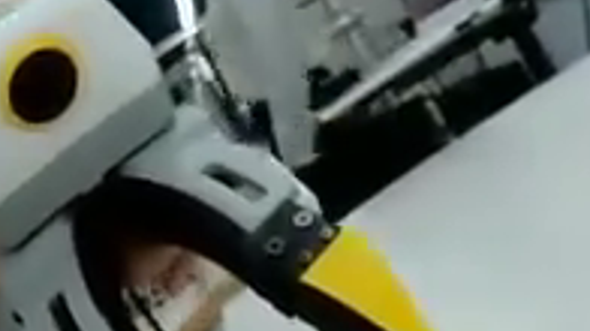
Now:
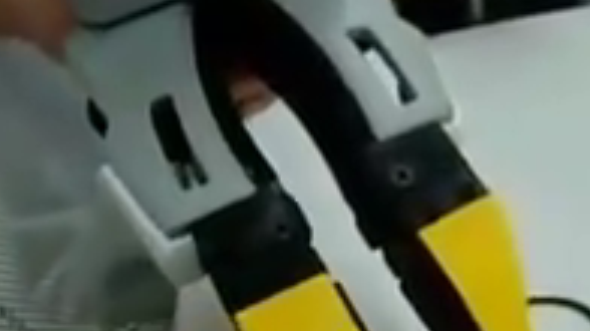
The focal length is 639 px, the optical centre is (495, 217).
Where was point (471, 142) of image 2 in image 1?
[455, 287]
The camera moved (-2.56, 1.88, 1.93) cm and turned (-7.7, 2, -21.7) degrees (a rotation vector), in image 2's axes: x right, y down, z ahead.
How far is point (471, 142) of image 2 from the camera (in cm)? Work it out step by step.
Match in image 1: (455, 287)
Lens distortion: small
With the camera's turn undone = (455, 287) rotated by (7.7, -2, 21.7) degrees = (426, 179)
Disparity in x = 426 - 471 = -45 px
Pixels from centre = 426 - 495 = -69 px
Depth = (focal length · move right - pixels from centre · move ahead) / disparity = (639 · (-2.56) - (-69) · 1.93) / (-45) = (-1635.84 - (-133.17)) / (-45) = -1502.67 / (-45) = 33.4 cm
